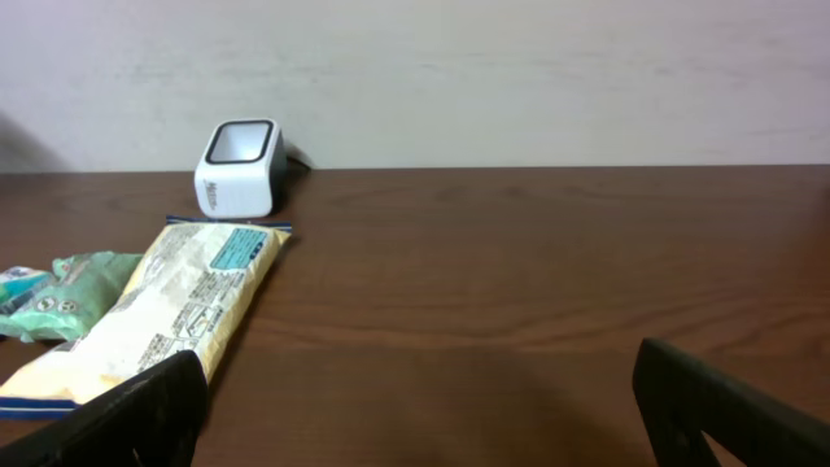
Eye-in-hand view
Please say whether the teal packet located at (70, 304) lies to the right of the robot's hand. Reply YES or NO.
NO
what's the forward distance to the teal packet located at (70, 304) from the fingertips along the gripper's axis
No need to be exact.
20 centimetres
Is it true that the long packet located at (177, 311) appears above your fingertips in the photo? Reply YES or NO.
YES
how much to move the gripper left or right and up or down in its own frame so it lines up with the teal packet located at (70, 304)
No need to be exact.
27 centimetres left, 12 centimetres down
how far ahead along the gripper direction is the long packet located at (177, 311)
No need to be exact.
19 centimetres
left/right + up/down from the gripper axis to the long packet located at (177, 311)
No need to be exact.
18 centimetres left, 12 centimetres down
